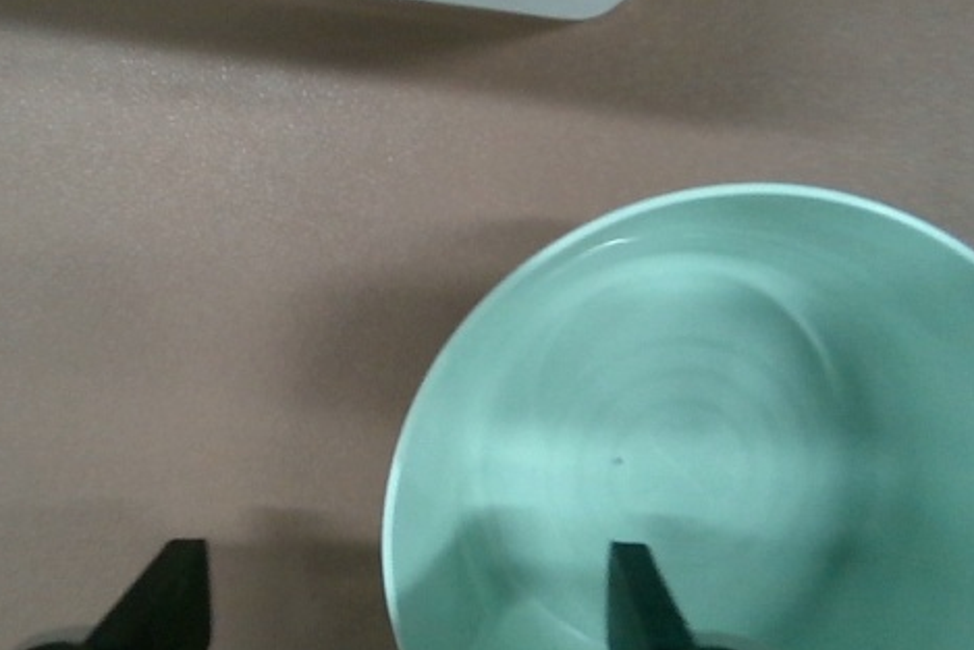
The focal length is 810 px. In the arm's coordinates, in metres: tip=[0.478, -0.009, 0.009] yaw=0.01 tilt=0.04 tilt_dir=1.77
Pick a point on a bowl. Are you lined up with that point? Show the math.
Bowl: at (763, 455)
Spot straight below the gripper: (406, 601)
Offset right in the image ≈ 0.078 m
Offset up in the image ≈ 0.025 m
Image right, in the arm's axes = (cos(yaw), sin(yaw)) = (cos(0.01), sin(0.01)) = (1.000, 0.010)
Image up, in the arm's axes = (-sin(yaw), cos(yaw)) = (-0.010, 1.000)
Move = offset right × image right + offset up × image up = 0.078 × (1.000, 0.010) + 0.025 × (-0.010, 1.000) = (0.078, 0.026) m
Goal = tip + move = (0.478, -0.009) + (0.078, 0.026) = (0.556, 0.017) m
Distance to move = √(0.078² + 0.026²) = 0.082 m
Lined up (within 0.02 m)? 0.082 ≥ 0.02, so no
